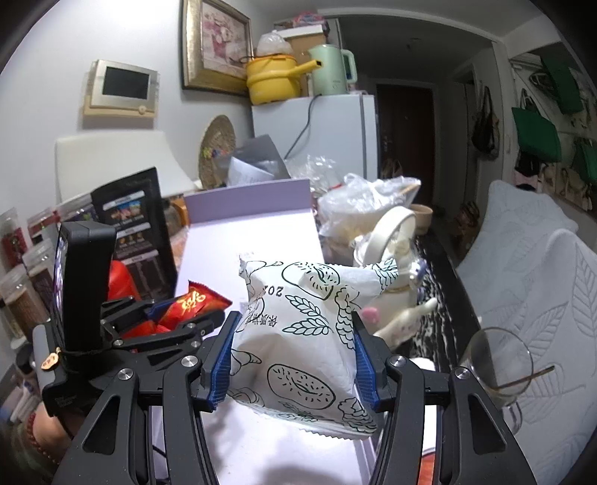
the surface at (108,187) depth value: 285 millimetres.
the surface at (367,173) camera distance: 850 millimetres.
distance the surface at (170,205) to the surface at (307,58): 859 millimetres.
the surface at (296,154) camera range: 884 millimetres.
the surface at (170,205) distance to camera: 489 millimetres.
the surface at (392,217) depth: 216 millimetres.
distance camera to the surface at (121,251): 316 millimetres.
